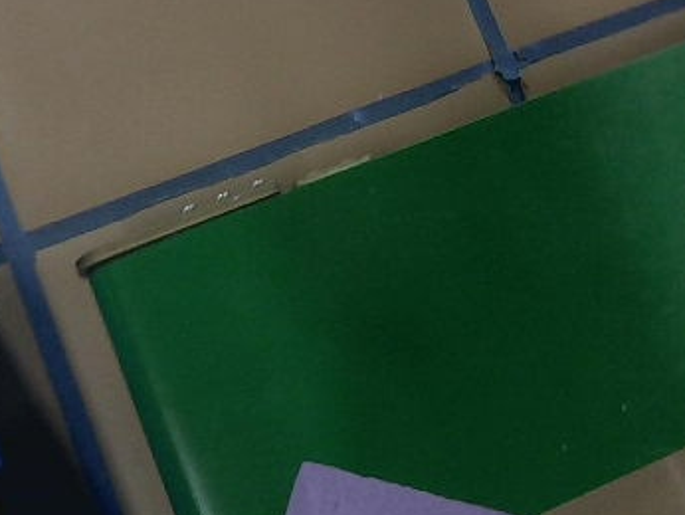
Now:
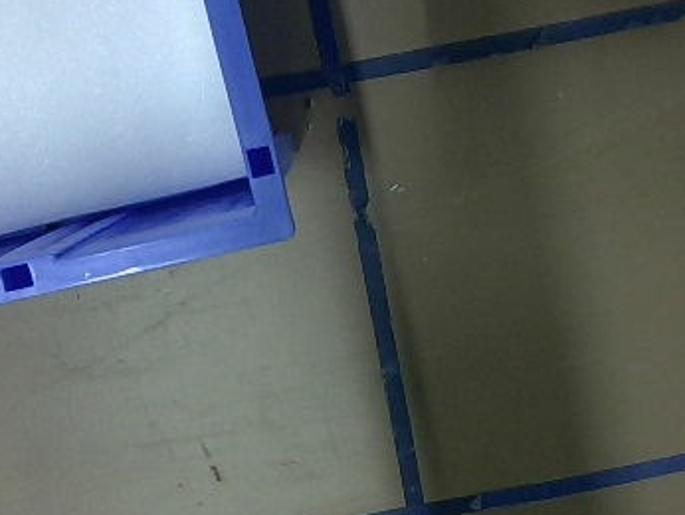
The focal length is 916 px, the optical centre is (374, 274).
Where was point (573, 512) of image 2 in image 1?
out of view
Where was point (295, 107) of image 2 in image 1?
out of view
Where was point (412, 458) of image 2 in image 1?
out of view
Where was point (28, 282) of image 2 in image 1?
out of view
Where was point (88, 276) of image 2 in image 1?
out of view
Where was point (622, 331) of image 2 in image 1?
out of view
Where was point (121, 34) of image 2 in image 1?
out of view
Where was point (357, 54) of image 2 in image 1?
out of view
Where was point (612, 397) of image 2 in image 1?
out of view
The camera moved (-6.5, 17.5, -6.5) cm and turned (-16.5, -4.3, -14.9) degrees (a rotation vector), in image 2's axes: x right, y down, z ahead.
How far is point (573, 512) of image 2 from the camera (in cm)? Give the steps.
In image 1: out of view, so can't triangulate
Estimated depth: about 50.7 cm
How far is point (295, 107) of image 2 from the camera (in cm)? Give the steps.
In image 1: out of view, so can't triangulate
Estimated depth: about 45.5 cm
